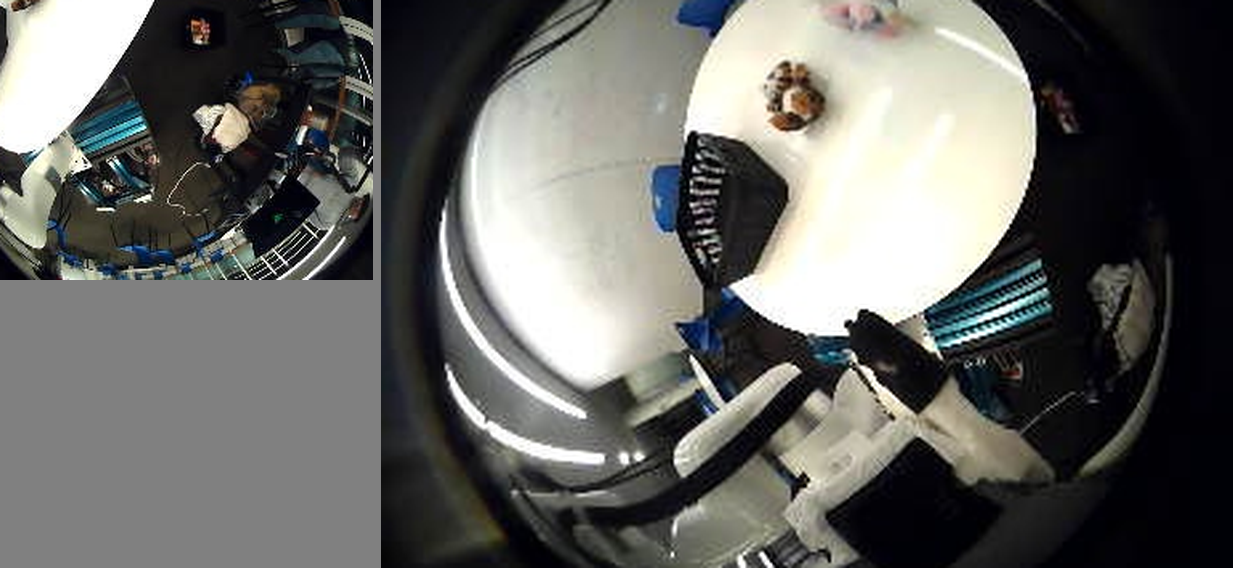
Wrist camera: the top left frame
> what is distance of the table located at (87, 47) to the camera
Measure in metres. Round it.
Along the camera's viewing axis, the table located at (87, 47) is 0.15 metres out.
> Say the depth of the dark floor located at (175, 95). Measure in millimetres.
The distance between the lens and the dark floor located at (175, 95) is 1049 millimetres.
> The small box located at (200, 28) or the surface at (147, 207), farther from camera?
Comparing how far the small box located at (200, 28) and the surface at (147, 207) are from the camera, the farther is the surface at (147, 207).
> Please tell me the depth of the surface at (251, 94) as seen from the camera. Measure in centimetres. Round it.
The distance from the camera to the surface at (251, 94) is 77 centimetres.
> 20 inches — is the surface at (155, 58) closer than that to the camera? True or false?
false
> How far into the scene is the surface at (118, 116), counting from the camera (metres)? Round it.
In camera coordinates, the surface at (118, 116) has a depth of 0.32 metres.
